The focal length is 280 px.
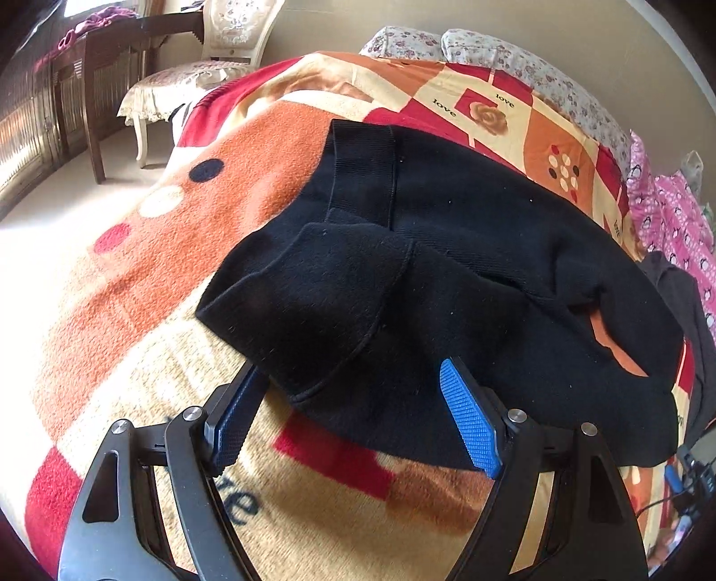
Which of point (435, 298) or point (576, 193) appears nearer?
point (435, 298)

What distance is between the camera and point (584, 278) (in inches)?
7.31

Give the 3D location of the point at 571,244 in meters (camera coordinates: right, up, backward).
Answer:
(0.209, 0.045, -0.202)

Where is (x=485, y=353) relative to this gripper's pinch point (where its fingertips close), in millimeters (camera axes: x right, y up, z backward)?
(71, 1, -5)

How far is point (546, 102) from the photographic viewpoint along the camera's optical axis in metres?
0.53

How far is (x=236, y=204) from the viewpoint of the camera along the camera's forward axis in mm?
180

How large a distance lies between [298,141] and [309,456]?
24.2cm

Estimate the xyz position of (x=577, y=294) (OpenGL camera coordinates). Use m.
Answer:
(0.200, -0.003, -0.188)

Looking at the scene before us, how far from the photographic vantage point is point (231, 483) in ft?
0.28

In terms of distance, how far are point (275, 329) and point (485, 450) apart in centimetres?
8.2

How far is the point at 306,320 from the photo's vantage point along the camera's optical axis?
10.1 cm

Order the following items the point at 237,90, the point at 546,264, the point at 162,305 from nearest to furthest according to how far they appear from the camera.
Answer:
1. the point at 162,305
2. the point at 546,264
3. the point at 237,90

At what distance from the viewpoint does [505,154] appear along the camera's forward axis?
0.44 m

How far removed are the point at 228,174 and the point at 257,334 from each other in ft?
0.54

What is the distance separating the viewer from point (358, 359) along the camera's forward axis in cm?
10.6

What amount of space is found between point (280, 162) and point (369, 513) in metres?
0.25

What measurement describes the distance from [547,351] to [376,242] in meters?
0.15

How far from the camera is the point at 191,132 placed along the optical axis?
0.34m

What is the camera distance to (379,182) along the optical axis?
0.20 metres

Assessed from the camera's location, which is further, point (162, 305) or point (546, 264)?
point (546, 264)

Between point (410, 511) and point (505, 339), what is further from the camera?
point (505, 339)

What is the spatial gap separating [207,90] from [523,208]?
100.3 cm

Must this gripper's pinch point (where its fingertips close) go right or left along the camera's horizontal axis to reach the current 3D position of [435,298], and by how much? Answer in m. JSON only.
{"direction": "right", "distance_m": 0.039}

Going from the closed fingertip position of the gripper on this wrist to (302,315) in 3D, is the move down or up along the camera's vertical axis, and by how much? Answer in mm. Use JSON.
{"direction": "up", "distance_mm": 26}

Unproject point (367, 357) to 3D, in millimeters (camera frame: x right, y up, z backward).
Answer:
(5, -26, -107)

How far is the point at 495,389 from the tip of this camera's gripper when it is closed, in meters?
0.08

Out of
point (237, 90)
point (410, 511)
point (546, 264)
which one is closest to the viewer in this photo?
point (410, 511)
